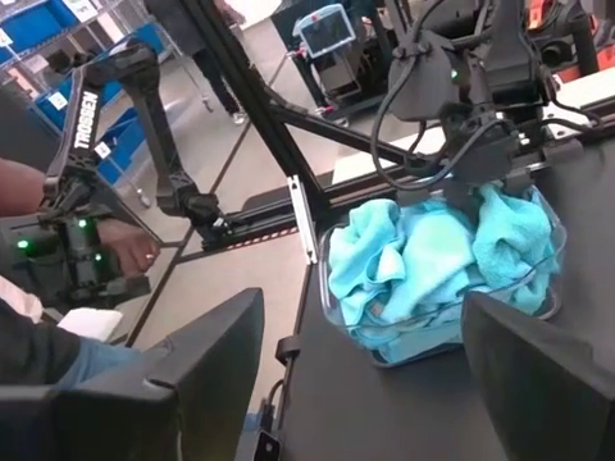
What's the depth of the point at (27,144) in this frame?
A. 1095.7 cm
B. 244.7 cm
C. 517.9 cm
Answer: B
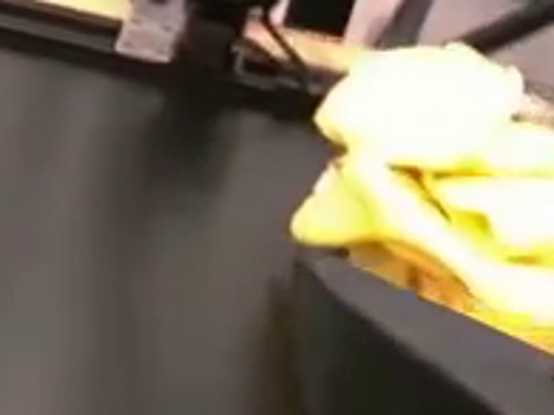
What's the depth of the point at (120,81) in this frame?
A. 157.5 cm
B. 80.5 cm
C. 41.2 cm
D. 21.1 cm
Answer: B
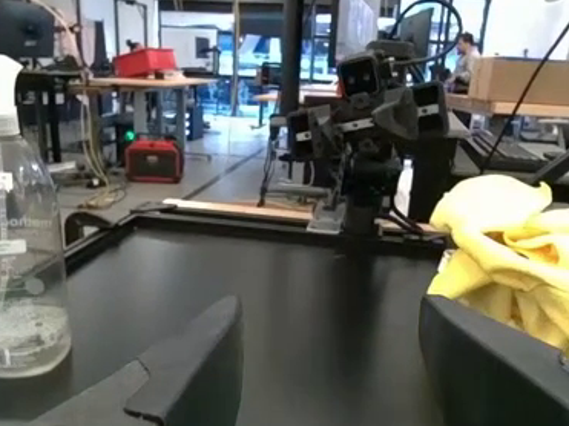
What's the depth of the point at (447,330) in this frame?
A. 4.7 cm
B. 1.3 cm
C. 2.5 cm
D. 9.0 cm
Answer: D
